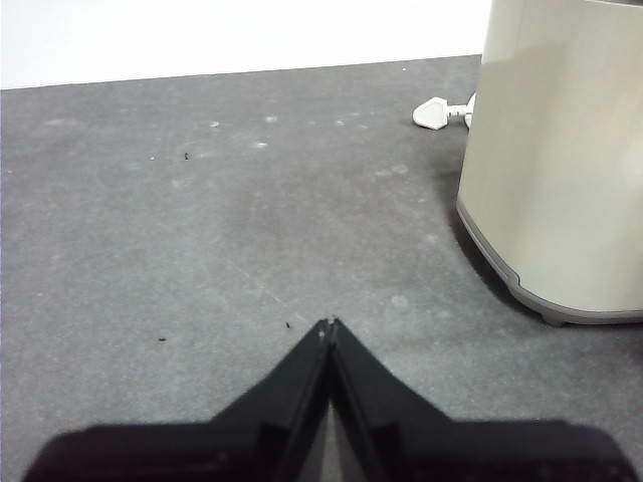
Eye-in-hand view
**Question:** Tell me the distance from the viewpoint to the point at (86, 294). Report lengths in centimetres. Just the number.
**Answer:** 29.5

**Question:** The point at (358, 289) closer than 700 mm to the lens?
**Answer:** yes

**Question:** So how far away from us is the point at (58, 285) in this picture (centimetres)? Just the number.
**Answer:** 30.3

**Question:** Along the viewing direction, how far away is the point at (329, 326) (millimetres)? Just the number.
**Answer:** 123

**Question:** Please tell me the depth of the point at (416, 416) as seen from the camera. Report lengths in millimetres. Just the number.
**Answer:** 79

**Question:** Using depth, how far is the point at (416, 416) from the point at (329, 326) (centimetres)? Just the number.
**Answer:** 4.7

